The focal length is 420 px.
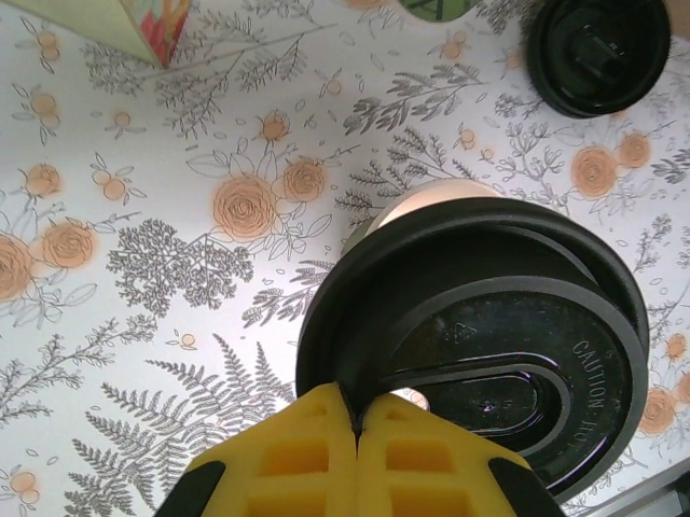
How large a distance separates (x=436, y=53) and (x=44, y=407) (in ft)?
1.114

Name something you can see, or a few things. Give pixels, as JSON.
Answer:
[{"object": "cup", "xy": [432, 195]}]

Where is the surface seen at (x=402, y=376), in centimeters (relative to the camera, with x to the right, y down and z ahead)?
(1.1, 2.5, 8.8)

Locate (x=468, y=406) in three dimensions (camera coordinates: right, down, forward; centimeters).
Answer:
(2.9, 3.5, 10.0)

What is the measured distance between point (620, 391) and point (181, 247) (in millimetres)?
239

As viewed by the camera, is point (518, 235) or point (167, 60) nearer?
point (518, 235)

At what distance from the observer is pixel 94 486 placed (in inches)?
10.16

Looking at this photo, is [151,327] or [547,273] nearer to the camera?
[547,273]

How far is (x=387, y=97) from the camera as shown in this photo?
0.285m

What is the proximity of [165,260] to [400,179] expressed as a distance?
0.532 feet

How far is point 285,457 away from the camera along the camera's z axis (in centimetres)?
7.2

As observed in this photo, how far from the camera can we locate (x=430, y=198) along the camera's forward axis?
0.179 metres

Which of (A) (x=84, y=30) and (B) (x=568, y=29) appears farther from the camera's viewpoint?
(B) (x=568, y=29)

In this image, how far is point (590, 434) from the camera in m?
0.102

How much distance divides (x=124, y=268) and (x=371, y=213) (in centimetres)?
16.0

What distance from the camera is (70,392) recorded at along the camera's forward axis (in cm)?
25.3

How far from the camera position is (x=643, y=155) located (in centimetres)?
32.9

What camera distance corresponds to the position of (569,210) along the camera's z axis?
1.041 feet
